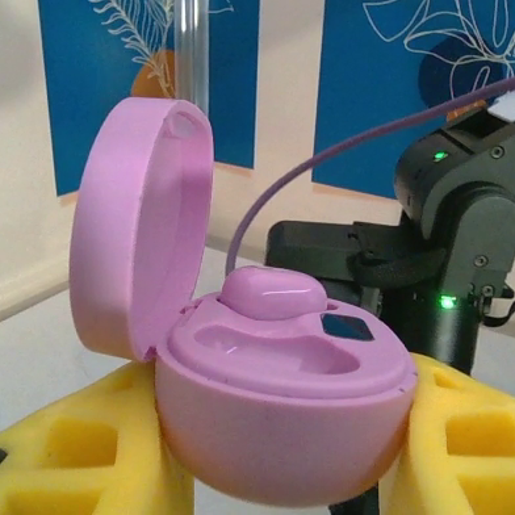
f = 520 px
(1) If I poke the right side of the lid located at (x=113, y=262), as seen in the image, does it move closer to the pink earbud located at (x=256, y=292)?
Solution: No.
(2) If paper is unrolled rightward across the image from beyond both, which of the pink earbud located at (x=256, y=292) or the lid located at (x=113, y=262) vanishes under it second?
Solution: The pink earbud.
